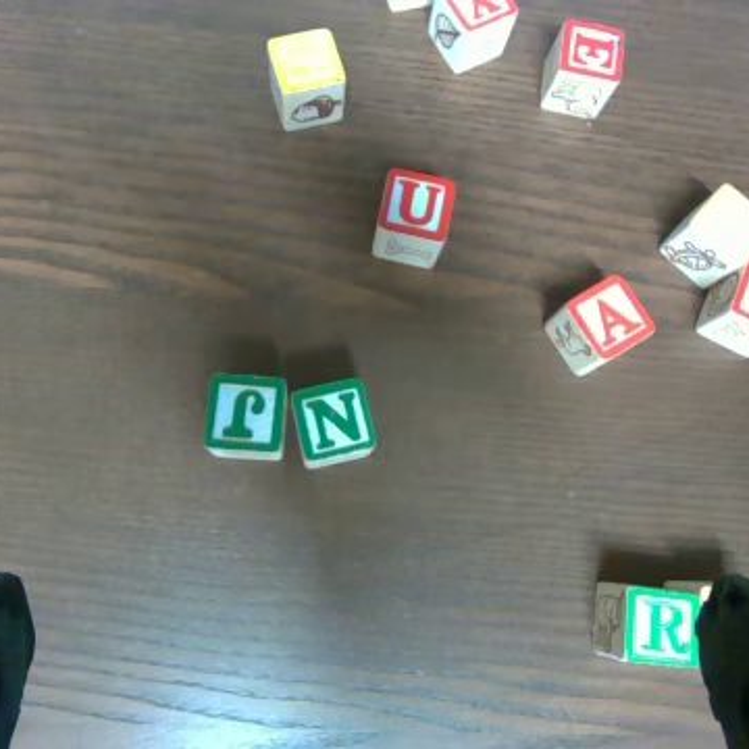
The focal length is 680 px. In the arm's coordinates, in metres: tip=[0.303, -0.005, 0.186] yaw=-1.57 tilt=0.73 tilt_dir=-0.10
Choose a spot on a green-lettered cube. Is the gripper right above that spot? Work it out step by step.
Green-lettered cube: at (244, 408)
Spot straight below the gripper: (314, 577)
Offset right in the image ~ -0.030 m
Offset up in the image ~ 0.065 m
Image right, in the arm's axes = (cos(yaw), sin(yaw)) = (cos(-1.57), sin(-1.57)) = (0.001, -1.000)
Image up, in the arm's axes = (-sin(yaw), cos(yaw)) = (1.000, 0.001)
Move = offset right * image right + offset up * image up = -0.030 * (0.001, -1.000) + 0.065 * (1.000, 0.001) = (0.065, 0.030) m
New position = tip + move = (0.303, -0.005) + (0.065, 0.030) = (0.368, 0.025) m
Length of the move = sqrt(0.065**2 + 0.030**2) = 0.072 m
Lined up (within 0.02 m)? 0.072 >= 0.02, so no
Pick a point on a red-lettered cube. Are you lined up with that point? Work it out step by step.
Red-lettered cube: at (600, 323)
Spot straight below the gripper: (314, 577)
Offset right in the image ~ 0.117 m
Offset up in the image ~ 0.105 m
Image right, in the arm's axes = (cos(yaw), sin(yaw)) = (cos(-1.57), sin(-1.57)) = (0.001, -1.000)
Image up, in the arm's axes = (-sin(yaw), cos(yaw)) = (1.000, 0.001)
Move = offset right * image right + offset up * image up = 0.117 * (0.001, -1.000) + 0.105 * (1.000, 0.001) = (0.105, -0.117) m
New position = tip + move = (0.303, -0.005) + (0.105, -0.117) = (0.408, -0.122) m
Length of the move = sqrt(0.105**2 + (-0.117)**2) = 0.157 m
Lined up (within 0.02 m)? 0.157 >= 0.02, so no
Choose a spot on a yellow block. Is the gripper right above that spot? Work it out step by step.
Yellow block: at (304, 55)
Spot straight below the gripper: (314, 577)
Offset right in the image ~ -0.011 m
Offset up in the image ~ 0.228 m
Image right, in the arm's axes = (cos(yaw), sin(yaw)) = (cos(-1.57), sin(-1.57)) = (0.001, -1.000)
Image up, in the arm's axes = (-sin(yaw), cos(yaw)) = (1.000, 0.001)
Move = offset right * image right + offset up * image up = -0.011 * (0.001, -1.000) + 0.228 * (1.000, 0.001) = (0.228, 0.011) m
New position = tip + move = (0.303, -0.005) + (0.228, 0.011) = (0.531, 0.006) m
Length of the move = sqrt(0.228**2 + 0.011**2) = 0.228 m
Lined up (within 0.02 m)? 0.228 >= 0.02, so no
